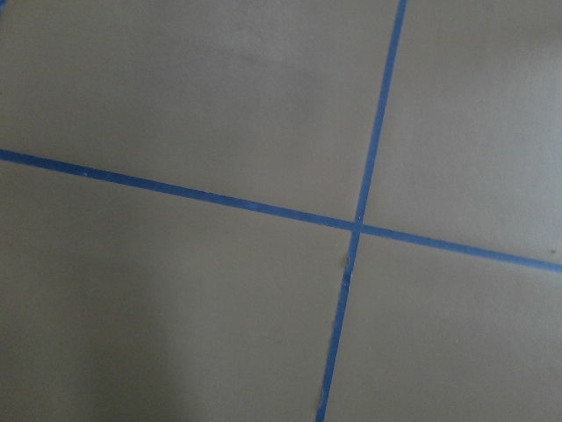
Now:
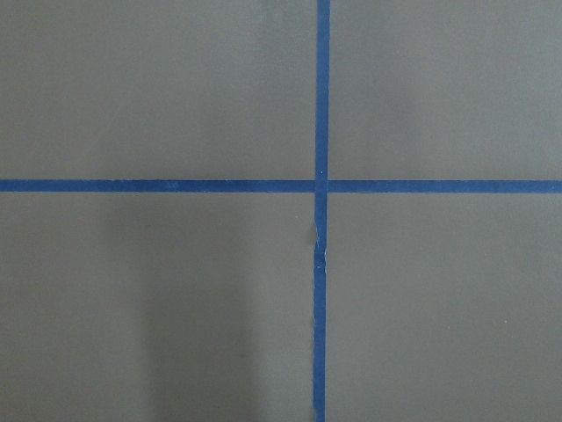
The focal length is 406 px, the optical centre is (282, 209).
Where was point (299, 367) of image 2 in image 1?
[317, 357]
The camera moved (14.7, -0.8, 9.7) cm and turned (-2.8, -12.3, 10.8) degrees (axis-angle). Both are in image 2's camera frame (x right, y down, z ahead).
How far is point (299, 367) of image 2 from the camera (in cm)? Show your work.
In image 1: (317, 357)
Lens distortion: small
Corrected for the turn = (317, 357) rotated by (2.8, 12.3, -10.8) degrees = (433, 324)
Disparity in x = 433 - 299 = 134 px
Pixels from centre = 433 - 282 = 151 px
Depth = (focal length × move right - pixels from centre × move ahead) / disparity = (406 × 14.7 - 151 × 9.7) / 134 = (5968.2 - 1464.7) / 134 = 4503.5 / 134 = 33.6 cm
